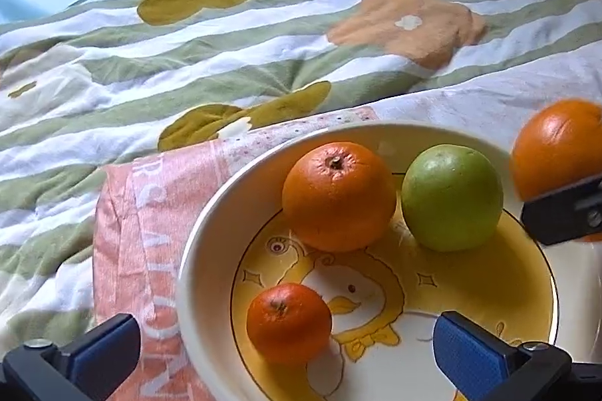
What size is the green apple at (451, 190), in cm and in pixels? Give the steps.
Actual size ≈ 5.2 cm
Endpoints: (451, 144), (451, 251)
Apparent size = 251 - 144 = 107 px
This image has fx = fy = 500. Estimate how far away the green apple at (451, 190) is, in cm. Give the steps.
Depth = focal length * actual size / apparent size = 500 * 5.2 / 107 = 24.3 cm
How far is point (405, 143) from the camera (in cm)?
27.7
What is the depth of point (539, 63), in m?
0.400
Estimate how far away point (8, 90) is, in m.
0.832
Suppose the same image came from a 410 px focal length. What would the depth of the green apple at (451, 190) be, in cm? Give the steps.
Depth = focal length * actual size / apparent size = 410 * 5.2 / 107 = 19.9 cm
